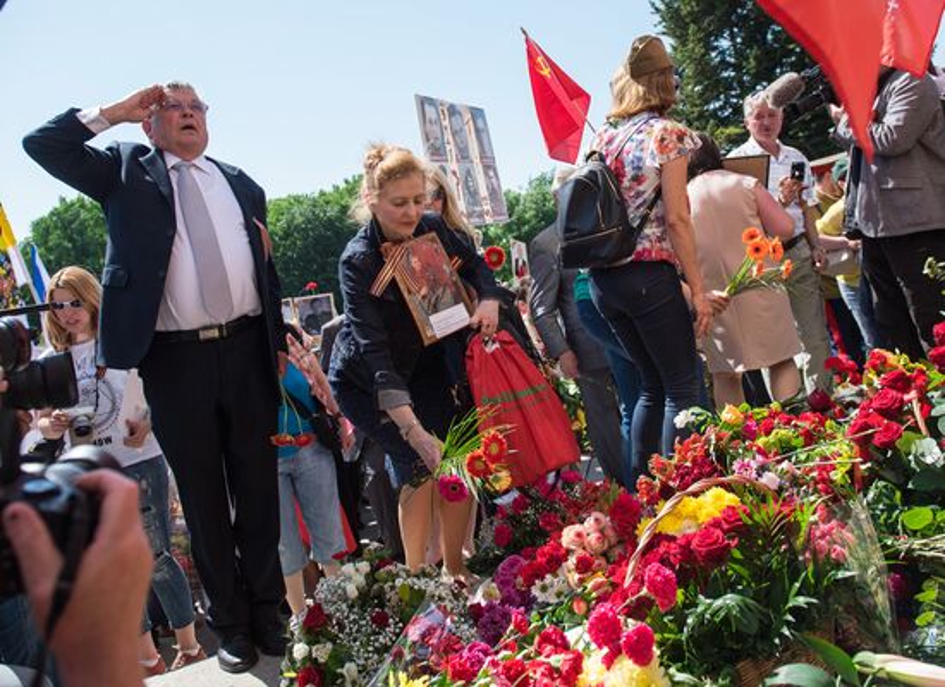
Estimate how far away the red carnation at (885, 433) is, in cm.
240.4
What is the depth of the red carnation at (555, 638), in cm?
189.7
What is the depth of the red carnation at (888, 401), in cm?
253.9
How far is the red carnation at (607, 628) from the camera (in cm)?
172.6
